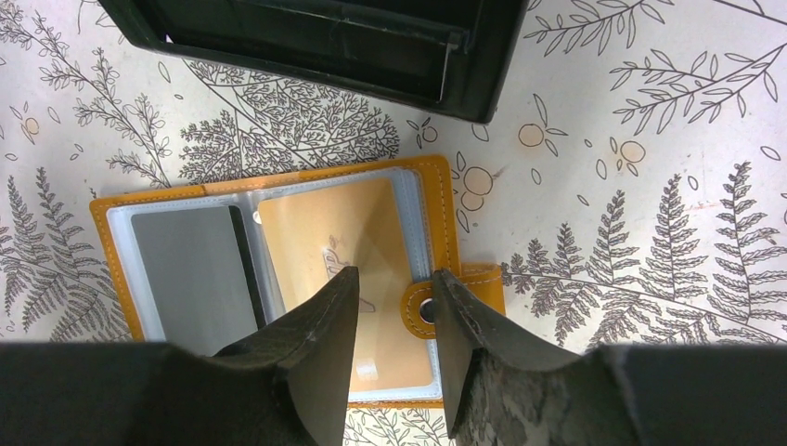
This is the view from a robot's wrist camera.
(1) If a tool must reach the tan rectangular card at [331, 228] from the side facing the grey card at [187, 241], is that left or right, from the camera's view?
Solution: left
(2) If the grey card at [187, 241] slid a bit leftward in the camera's view, would the room between it and the gripper become larger or smaller?
Solution: larger
